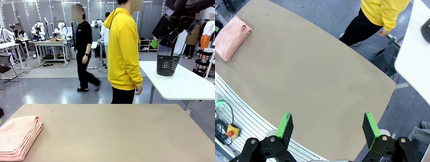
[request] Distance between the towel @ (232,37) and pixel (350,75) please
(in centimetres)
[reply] 74.0 cm
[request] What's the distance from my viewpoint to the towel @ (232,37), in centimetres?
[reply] 59.3 cm
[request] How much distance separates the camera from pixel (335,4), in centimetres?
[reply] 178.9 cm
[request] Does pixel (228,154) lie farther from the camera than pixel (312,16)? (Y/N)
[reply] N
